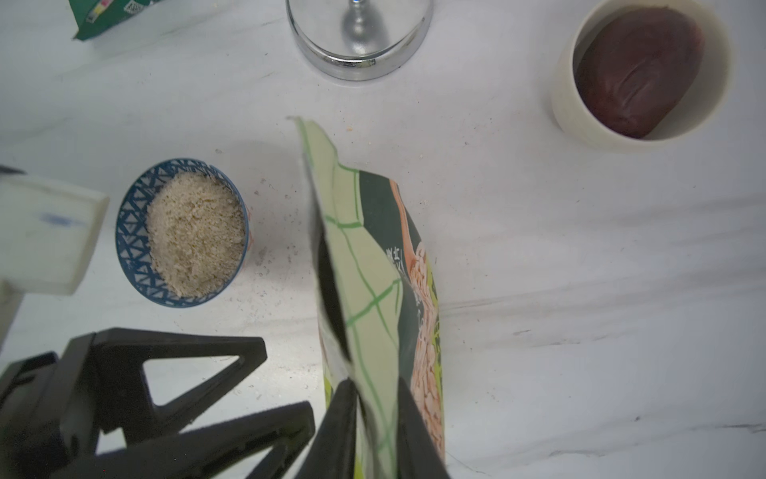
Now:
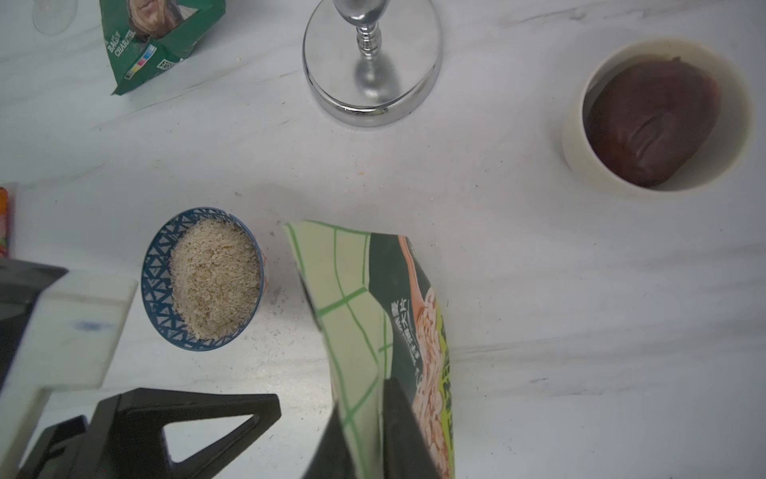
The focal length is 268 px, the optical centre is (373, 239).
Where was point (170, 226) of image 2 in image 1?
[145, 179]
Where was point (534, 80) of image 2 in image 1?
[525, 35]
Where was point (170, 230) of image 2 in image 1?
[146, 183]
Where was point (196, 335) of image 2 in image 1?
[178, 293]
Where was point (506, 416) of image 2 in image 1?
[491, 367]
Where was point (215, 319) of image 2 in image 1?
[197, 274]
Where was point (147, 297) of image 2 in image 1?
[123, 254]
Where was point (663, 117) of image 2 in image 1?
[650, 64]
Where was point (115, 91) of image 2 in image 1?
[76, 35]
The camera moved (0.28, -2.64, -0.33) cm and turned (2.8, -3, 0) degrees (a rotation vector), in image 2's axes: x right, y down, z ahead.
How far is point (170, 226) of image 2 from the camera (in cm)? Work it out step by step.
Match in image 1: (145, 179)
Lens distortion: small
With the camera's turn undone = (145, 179) rotated by (-2.8, 3, 0) degrees = (170, 195)
Shift in y = 195 - 226 = -31 px
Pixels from centre = 195 - 239 = -44 px
Depth = (focal length · move down - pixels from centre · move ahead) / shift = (268 · (-2.64) - (-44) · (-0.33)) / (-31) = (-707.52 - 14.52) / (-31) = -722.04 / (-31) = 23.3 cm
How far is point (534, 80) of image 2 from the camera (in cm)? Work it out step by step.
Match in image 1: (525, 35)
Lens distortion: small, but non-square pixels can throw off triangulation
Depth by eye ≈ 27.4 cm
